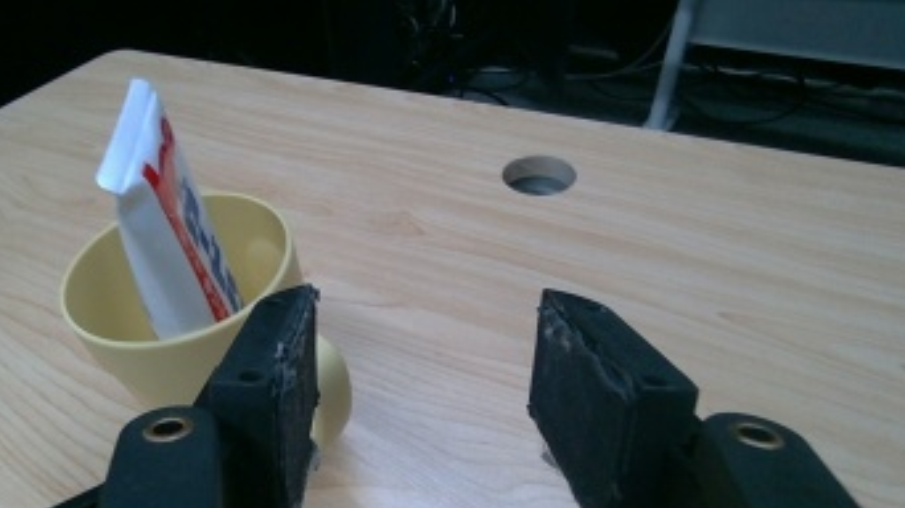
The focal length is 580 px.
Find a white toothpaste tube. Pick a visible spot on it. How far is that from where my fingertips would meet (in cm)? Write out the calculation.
Where the fingertips would meet: at (425, 348), depth ≈ 11.2 cm
White toothpaste tube: at (175, 255), depth ≈ 16.4 cm
Ahead = object depth − fingertip depth = 16.4 − 11.2 = 5.2 cm
Right of the fingertips ≈ -6.7 cm
Down from the fingertips ≈ -2.3 cm
Total distance = √(ahead² + right² + down²) = √(5.2² + (-6.7)² + (-2.3)²) = 8.8 cm
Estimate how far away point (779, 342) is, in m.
0.275
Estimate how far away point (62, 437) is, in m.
0.287
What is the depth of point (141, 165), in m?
0.151
